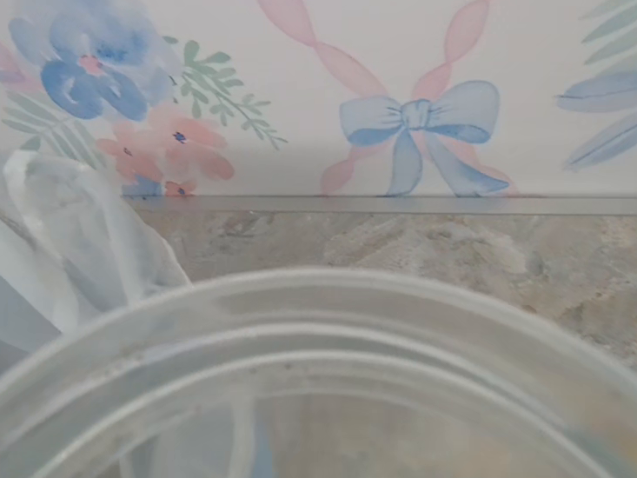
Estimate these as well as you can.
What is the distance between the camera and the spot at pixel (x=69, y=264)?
The camera is 29.5 cm from the spot at pixel (x=69, y=264).
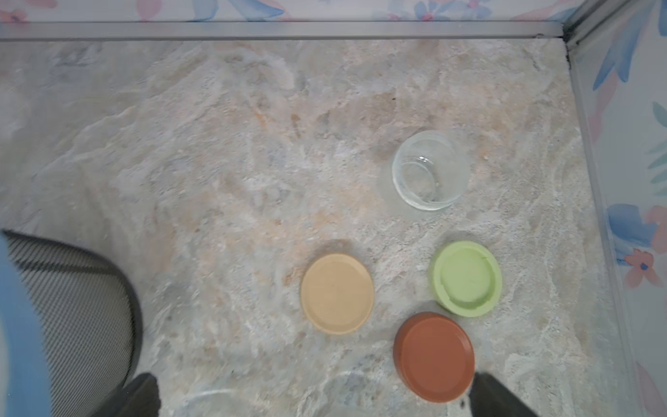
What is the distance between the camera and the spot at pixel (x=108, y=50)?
The camera is 39.7 cm from the spot at pixel (x=108, y=50).
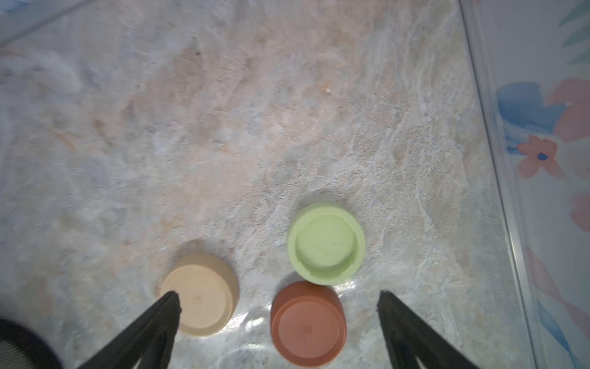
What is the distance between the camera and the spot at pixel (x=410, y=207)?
The camera is 22.1 cm from the spot at pixel (x=410, y=207).
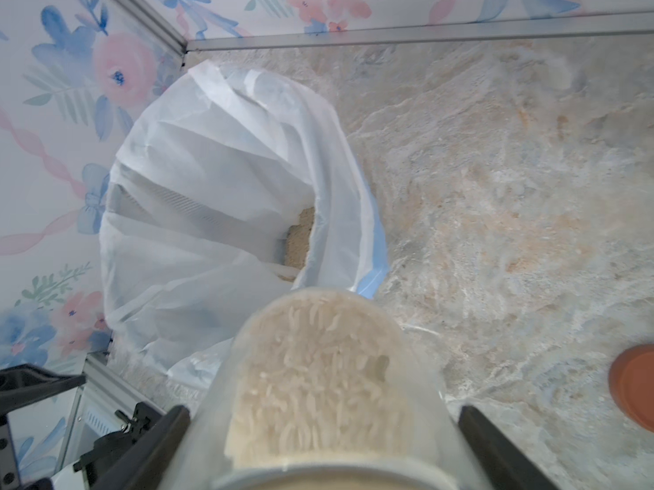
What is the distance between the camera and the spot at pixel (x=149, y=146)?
The camera is 27.9 cm from the spot at pixel (x=149, y=146).
